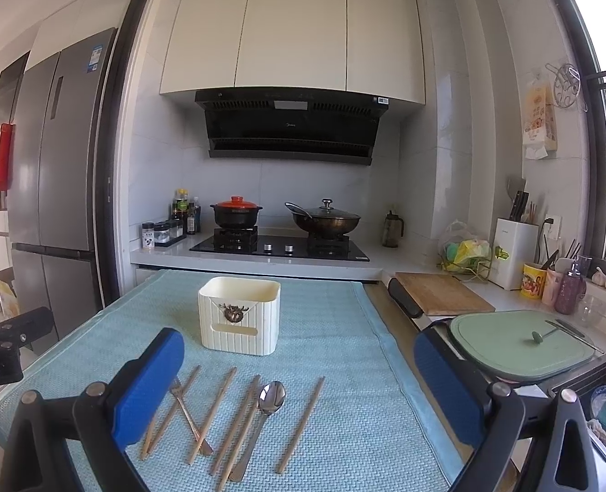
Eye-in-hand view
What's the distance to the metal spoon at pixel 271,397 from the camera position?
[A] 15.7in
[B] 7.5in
A
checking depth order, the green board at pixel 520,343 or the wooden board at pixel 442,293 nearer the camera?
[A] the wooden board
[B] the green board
B
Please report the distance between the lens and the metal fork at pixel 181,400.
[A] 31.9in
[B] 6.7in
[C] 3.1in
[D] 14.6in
D
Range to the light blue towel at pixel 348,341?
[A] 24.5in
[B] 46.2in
A
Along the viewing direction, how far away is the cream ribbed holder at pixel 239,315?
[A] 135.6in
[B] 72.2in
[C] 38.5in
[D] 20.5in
D
